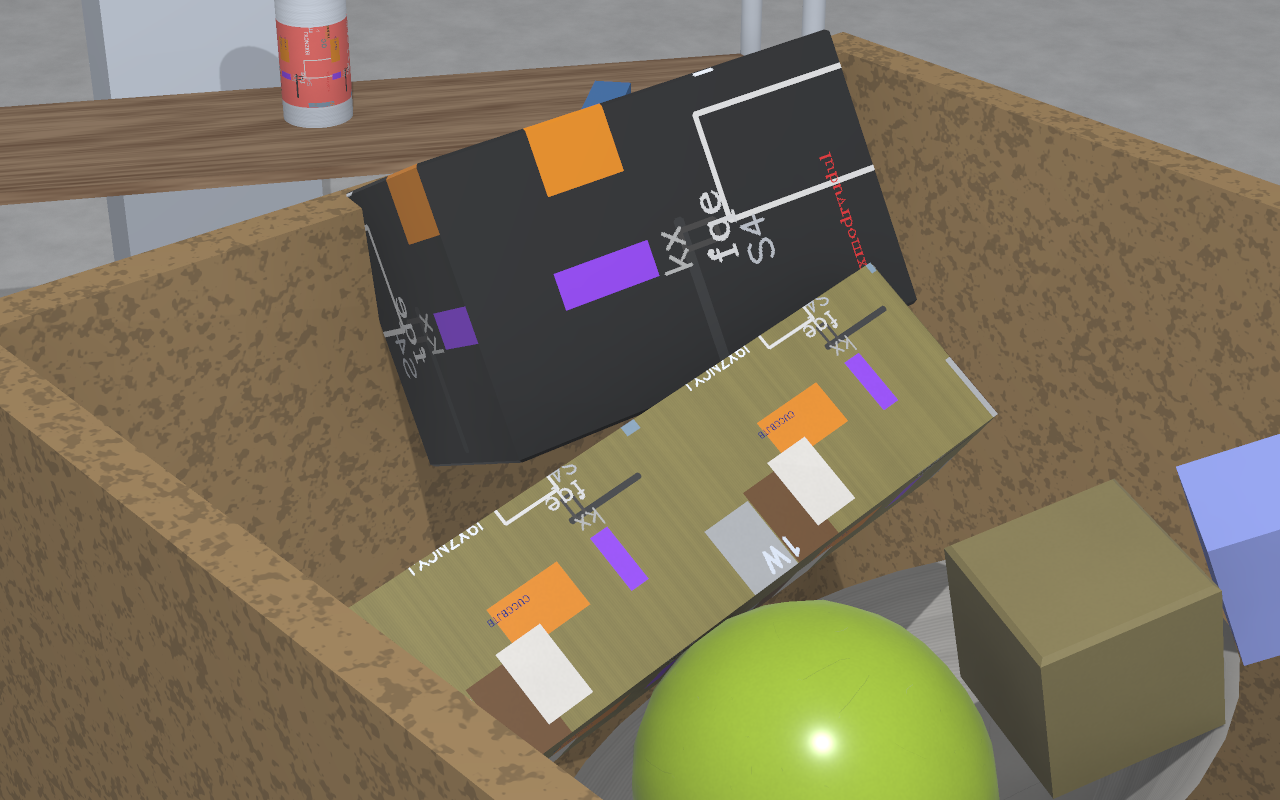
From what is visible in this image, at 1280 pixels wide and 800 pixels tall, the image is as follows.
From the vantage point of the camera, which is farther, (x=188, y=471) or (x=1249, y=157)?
(x=1249, y=157)

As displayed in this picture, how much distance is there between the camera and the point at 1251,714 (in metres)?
0.593

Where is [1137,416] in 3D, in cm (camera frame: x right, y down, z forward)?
(13.8, 0.5, 59.0)

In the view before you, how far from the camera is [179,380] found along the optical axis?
0.512 metres

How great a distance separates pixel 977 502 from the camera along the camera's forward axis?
0.649m

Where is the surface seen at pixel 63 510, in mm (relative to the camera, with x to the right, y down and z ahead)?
(-117, 22, 433)

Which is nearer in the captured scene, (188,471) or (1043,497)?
(188,471)

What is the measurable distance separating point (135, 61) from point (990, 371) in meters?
1.480

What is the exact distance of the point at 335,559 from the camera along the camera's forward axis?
0.569 meters

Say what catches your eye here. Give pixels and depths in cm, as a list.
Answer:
- box (620, 249): 51.2 cm

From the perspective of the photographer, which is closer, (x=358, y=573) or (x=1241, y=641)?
(x=1241, y=641)

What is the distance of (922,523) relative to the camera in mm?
671

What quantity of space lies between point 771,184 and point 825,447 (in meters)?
0.073

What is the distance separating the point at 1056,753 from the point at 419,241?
0.187 m

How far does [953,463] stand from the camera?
0.652 metres

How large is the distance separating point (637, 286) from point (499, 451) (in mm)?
52

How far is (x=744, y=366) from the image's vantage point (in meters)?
0.503

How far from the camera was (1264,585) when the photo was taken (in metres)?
0.484
